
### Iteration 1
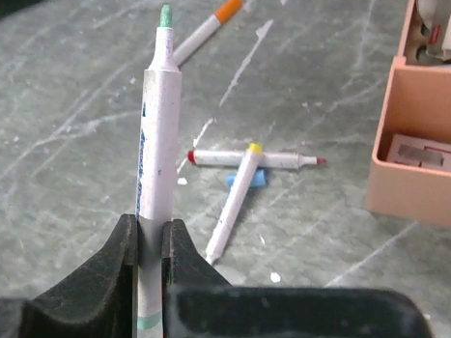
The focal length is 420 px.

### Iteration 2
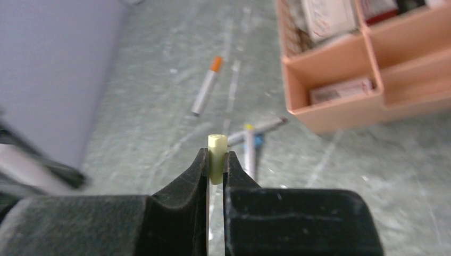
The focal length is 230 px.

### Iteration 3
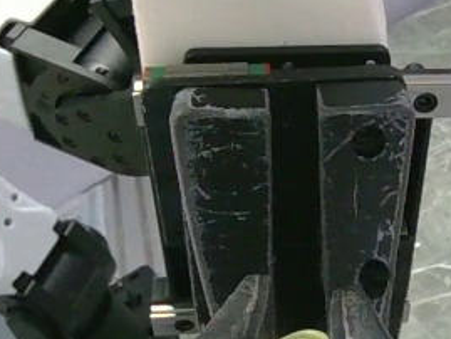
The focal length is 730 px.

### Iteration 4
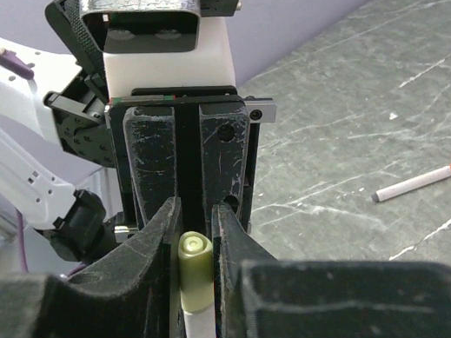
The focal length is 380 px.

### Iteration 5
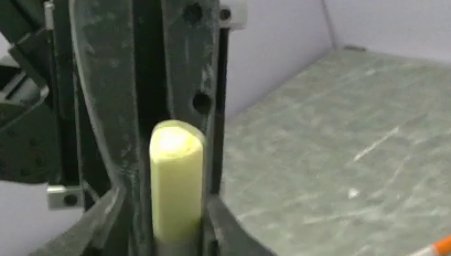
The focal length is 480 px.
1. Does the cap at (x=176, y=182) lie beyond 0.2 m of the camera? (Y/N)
N.
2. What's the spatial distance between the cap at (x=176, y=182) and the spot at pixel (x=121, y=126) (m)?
0.05 m.
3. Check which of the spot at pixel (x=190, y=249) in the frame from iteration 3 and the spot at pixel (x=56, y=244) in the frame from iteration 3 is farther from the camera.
The spot at pixel (x=56, y=244) in the frame from iteration 3.
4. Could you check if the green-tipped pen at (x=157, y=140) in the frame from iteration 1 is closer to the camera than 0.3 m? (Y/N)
Y.
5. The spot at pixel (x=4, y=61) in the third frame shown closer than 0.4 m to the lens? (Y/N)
Y.
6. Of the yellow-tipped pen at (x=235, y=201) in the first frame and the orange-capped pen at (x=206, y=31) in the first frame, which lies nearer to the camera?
The yellow-tipped pen.
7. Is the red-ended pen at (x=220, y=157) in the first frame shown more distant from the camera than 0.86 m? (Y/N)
N.
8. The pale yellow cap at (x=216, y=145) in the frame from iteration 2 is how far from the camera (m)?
0.14 m.
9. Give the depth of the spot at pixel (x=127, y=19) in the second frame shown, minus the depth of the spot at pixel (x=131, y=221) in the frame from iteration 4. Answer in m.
0.56 m.
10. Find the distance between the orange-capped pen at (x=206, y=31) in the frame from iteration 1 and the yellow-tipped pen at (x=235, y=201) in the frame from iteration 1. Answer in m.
0.18 m.
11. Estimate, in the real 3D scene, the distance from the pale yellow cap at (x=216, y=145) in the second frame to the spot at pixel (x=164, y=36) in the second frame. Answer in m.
0.54 m.
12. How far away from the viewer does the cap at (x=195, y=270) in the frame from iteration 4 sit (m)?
0.12 m.
